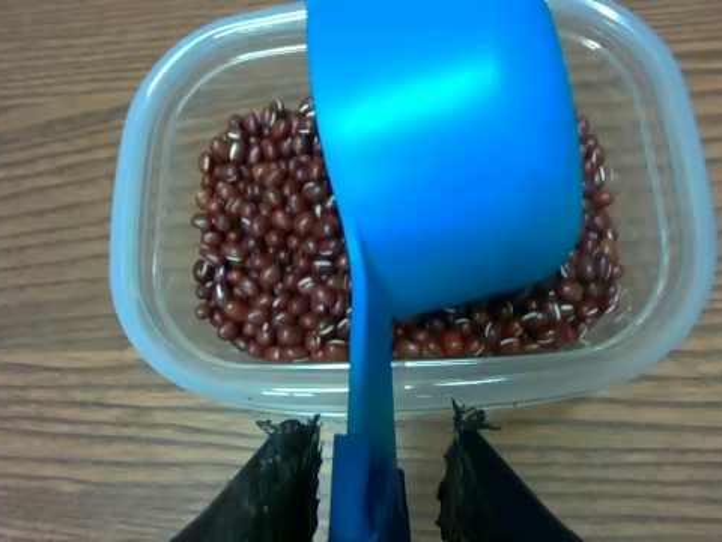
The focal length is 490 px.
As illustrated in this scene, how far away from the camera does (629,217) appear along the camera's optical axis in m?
0.142

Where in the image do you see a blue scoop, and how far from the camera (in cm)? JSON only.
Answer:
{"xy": [436, 151], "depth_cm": 9.0}

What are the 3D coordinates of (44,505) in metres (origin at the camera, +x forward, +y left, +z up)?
(0.198, 0.124, -0.092)

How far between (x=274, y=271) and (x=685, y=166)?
0.118 m

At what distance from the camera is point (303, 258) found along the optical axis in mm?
151

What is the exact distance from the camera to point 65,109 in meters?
0.238

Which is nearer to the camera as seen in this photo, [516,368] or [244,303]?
[516,368]

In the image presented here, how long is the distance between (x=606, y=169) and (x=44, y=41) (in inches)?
10.56

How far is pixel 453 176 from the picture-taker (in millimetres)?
91

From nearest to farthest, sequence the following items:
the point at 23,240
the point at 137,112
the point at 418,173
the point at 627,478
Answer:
the point at 418,173 → the point at 137,112 → the point at 627,478 → the point at 23,240

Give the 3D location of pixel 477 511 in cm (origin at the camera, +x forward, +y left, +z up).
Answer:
(7.0, -1.7, -3.5)

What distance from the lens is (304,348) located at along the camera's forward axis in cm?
14.8

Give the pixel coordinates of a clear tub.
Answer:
[137, 271]

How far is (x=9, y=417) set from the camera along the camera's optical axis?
0.682ft

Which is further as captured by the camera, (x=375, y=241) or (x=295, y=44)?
(x=295, y=44)

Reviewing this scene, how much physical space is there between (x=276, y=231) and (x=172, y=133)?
4.3cm

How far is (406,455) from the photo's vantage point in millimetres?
183

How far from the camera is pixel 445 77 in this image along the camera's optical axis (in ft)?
0.292
